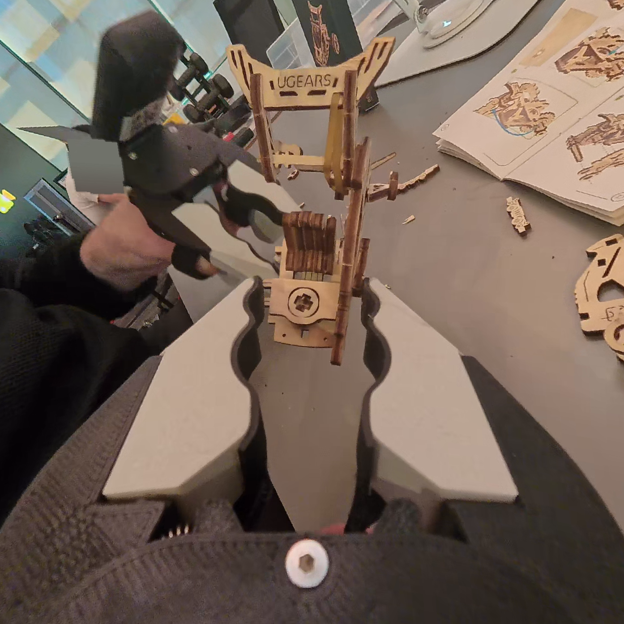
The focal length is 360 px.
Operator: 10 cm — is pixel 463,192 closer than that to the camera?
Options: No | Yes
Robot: No
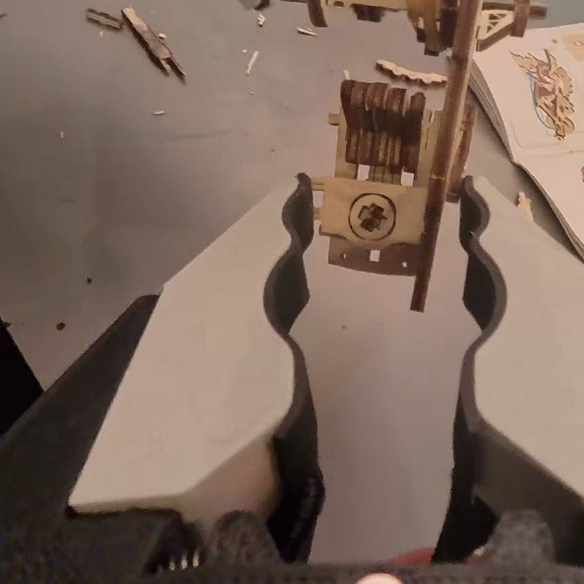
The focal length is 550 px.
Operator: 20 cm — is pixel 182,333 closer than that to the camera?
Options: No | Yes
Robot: Yes
